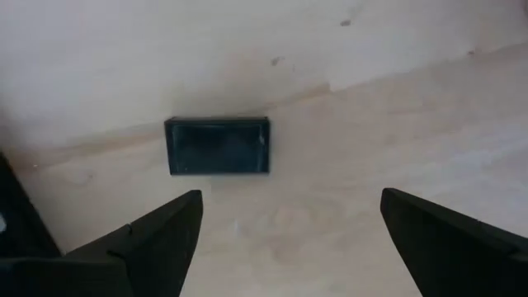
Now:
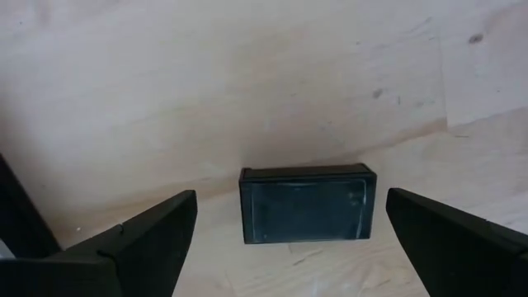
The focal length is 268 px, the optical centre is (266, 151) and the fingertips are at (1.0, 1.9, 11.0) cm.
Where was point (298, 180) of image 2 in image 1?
[212, 124]
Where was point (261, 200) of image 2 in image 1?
[182, 138]
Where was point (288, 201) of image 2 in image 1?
[204, 140]
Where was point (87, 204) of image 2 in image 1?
[42, 145]
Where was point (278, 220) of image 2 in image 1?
[195, 155]
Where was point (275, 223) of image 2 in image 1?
[194, 158]
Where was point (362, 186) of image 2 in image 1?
[259, 129]
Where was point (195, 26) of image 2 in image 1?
out of view
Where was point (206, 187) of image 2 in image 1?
[138, 133]
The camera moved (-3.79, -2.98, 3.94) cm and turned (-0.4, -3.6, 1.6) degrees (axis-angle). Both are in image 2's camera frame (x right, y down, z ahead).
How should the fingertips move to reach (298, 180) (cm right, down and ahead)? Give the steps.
Same point in image 1: (212, 124)
Lens distortion: small
Corrected for the turn = (212, 124) rotated by (0.4, 3.6, -1.6) degrees = (229, 124)
Parallax in x = 229 - 298 = -69 px
Pixels from centre = 229 - 266 = -37 px
Depth = (focal length * move right - pixels from centre * move ahead) / parallax = (268 * (-3.79) - (-37) * 3.94) / (-69) = (-1015.72 - (-145.78)) / (-69) = -869.94 / (-69) = 12.6 cm
Right of the camera = (x - centre x) * depth / focal length = (298 - 266) * 12.6 / 268 = 1.5 cm
Down from the camera = (y - centre y) * depth / focal length = (180 - 151) * 12.6 / 268 = 1.4 cm
From the fingertips = (right, down, depth) - fingertips = (1.5, 1.4, 12.6) - (1.0, 1.9, 11.0) = (0.5, -0.5, 1.6) cm
If I closed now, would that point be between the fingertips? no
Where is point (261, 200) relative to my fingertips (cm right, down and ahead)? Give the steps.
Same point in image 1: (182, 138)
Lens distortion: small
Corrected for the turn = (182, 138) rotated by (0.4, 3.6, -1.6) degrees = (200, 138)
Parallax in y = 138 - 200 = -62 px
Pixels from centre = 138 - 151 = -13 px
Depth = (focal length * move down - pixels from centre * move ahead) / parallax = (268 * (-2.98) - (-13) * 3.94) / (-62) = (-798.64 - (-51.22)) / (-62) = -747.42 / (-62) = 12.1 cm
Right of the camera = (x - centre x) * depth / focal length = (261 - 266) * 12.1 / 268 = -0.2 cm
Down from the camera = (y - centre y) * depth / focal length = (200 - 151) * 12.1 / 268 = 2.2 cm
From the fingertips = (right, down, depth) - fingertips = (-0.2, 2.2, 12.1) - (1.0, 1.9, 11.0) = (-1.2, 0.3, 1.1) cm
If I closed now, would that point be between the fingertips? maybe
